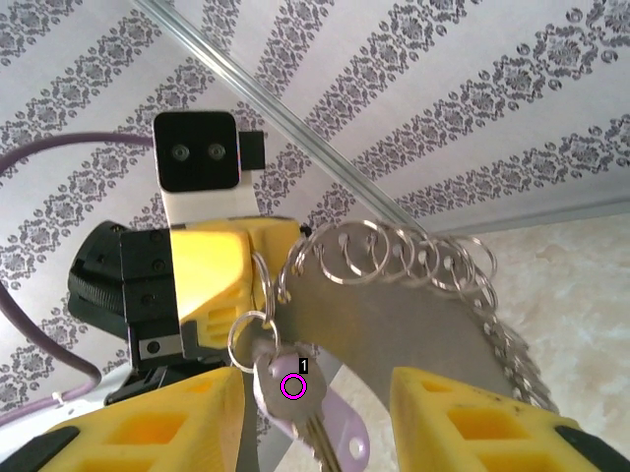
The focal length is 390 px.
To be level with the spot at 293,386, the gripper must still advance 1.5 cm.
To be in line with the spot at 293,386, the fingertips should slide 0.7 cm to the left.
